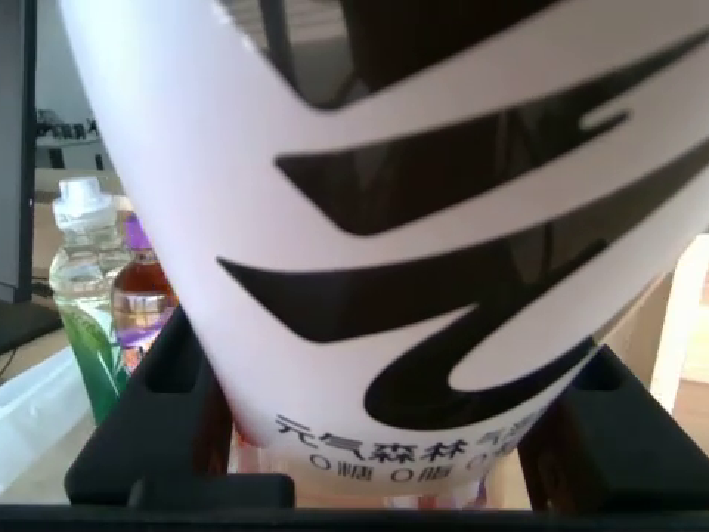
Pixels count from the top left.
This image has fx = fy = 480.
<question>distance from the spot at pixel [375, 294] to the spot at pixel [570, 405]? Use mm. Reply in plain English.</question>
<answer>The distance from the spot at pixel [375, 294] to the spot at pixel [570, 405] is 49 mm.</answer>
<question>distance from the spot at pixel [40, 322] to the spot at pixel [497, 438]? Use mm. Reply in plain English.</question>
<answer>The distance from the spot at pixel [40, 322] to the spot at pixel [497, 438] is 698 mm.</answer>
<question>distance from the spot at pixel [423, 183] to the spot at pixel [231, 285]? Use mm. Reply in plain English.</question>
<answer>The distance from the spot at pixel [423, 183] to the spot at pixel [231, 285] is 24 mm.</answer>
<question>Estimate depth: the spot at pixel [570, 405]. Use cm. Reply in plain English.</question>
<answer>The spot at pixel [570, 405] appears at a camera distance of 8.0 cm.</answer>
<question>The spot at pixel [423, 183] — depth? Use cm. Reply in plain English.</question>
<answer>The camera sees the spot at pixel [423, 183] at a depth of 4.2 cm.</answer>
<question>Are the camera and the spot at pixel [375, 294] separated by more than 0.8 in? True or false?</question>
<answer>true</answer>
